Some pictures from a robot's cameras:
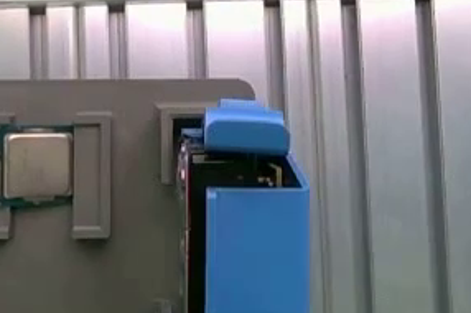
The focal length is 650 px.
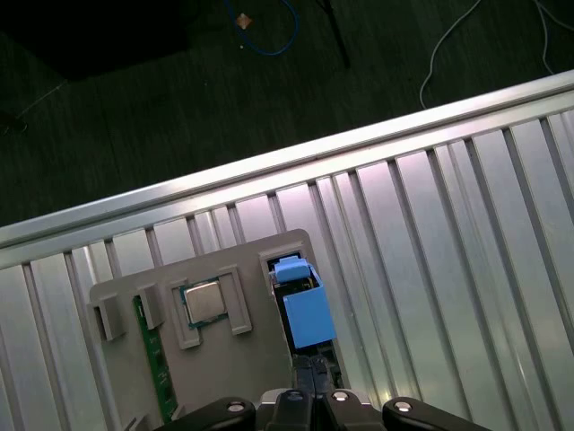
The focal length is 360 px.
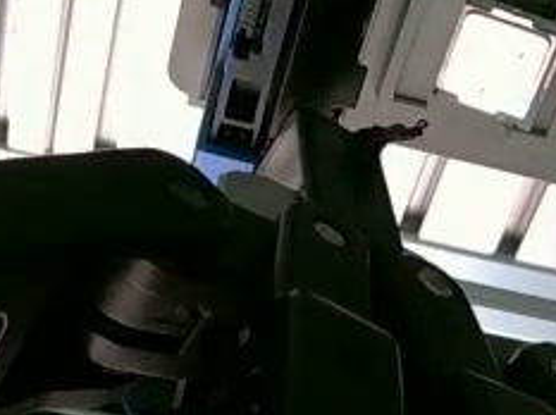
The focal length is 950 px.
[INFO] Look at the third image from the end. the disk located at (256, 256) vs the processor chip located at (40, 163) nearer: The disk.
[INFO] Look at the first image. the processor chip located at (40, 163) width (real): 0.03 metres.
